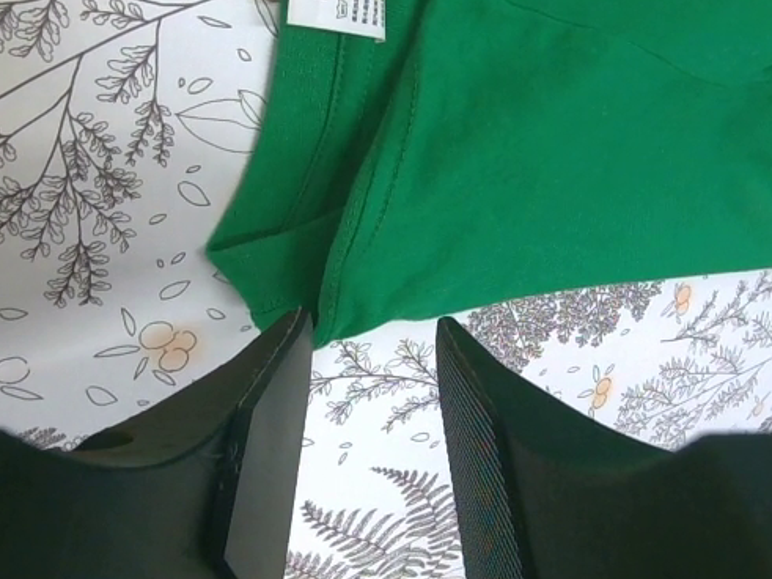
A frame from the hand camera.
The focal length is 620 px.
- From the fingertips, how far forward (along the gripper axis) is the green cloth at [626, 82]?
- Approx. 9.4 centimeters.
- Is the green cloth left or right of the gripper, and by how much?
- Right by 8.5 centimeters.
